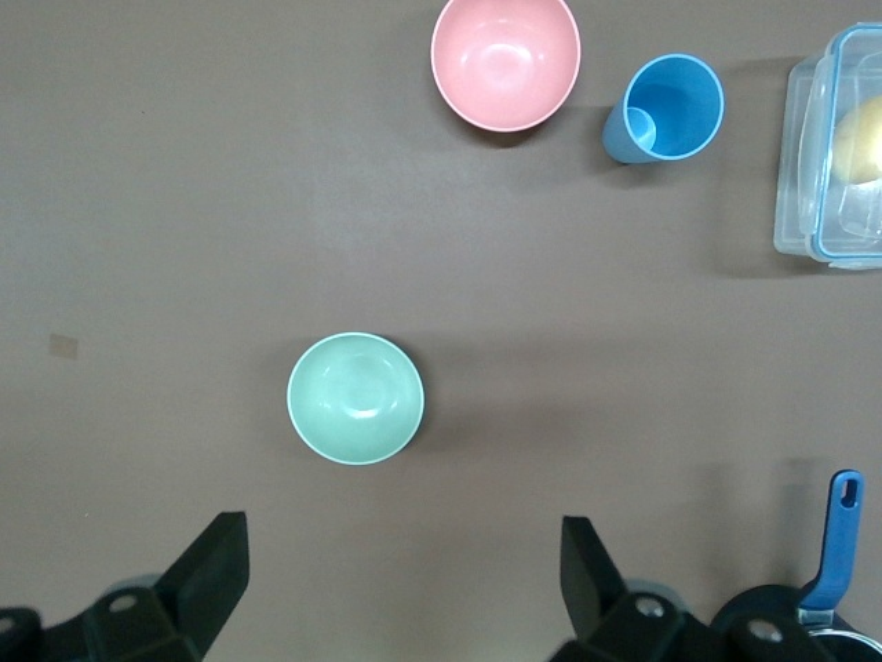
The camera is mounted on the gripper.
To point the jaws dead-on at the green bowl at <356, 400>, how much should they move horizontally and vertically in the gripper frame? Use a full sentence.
It's 80 mm left and 60 mm down in the gripper's frame.
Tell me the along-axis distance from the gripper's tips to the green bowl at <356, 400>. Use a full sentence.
Along where the gripper points, the separation between its tips and the green bowl at <356, 400> is 406 mm.
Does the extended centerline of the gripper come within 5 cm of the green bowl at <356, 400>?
no
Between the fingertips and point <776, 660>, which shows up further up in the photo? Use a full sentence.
In the photo, the fingertips appear further up.
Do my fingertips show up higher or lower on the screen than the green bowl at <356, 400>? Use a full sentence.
The fingertips are lower in the image.
